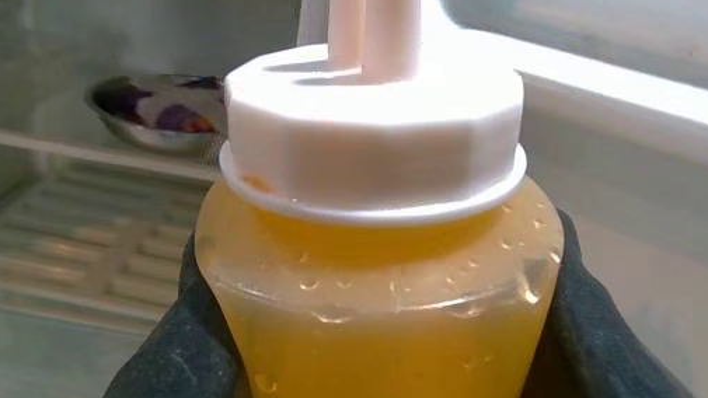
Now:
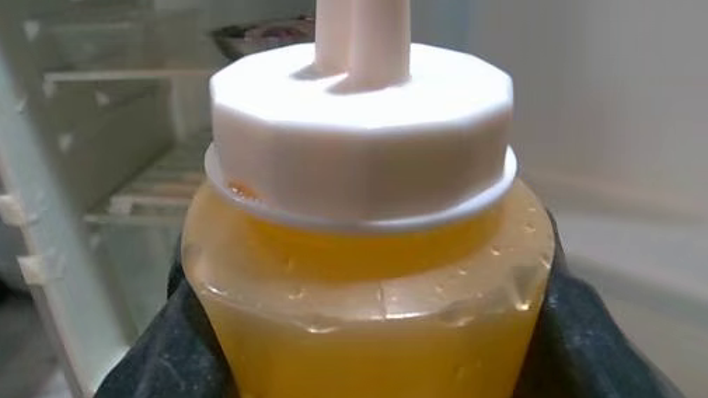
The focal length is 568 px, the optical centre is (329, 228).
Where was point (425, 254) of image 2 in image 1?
moved
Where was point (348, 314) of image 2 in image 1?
moved
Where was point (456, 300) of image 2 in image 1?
moved
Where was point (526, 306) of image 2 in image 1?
on the gripper
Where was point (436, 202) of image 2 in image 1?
moved
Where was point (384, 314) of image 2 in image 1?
moved
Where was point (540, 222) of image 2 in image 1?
on the gripper
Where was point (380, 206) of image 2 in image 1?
moved
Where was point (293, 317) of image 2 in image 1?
moved
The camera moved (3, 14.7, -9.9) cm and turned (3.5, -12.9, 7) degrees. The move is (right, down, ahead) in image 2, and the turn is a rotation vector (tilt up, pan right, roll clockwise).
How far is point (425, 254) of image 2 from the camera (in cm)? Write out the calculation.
Same point in image 1: it moved, so can't triangulate
Estimated depth ≈ 6.1 cm
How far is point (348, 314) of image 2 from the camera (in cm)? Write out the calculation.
Same point in image 1: it moved, so can't triangulate
Estimated depth ≈ 5.7 cm
